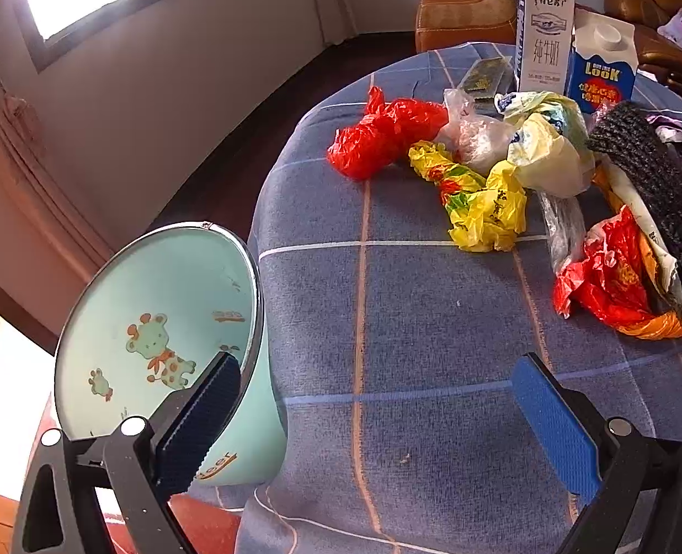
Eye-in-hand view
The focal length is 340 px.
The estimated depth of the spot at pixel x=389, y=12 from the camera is 76.3 in.
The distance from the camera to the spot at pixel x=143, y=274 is 11.9 in.
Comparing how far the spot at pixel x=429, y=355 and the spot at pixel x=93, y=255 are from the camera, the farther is the spot at pixel x=93, y=255.
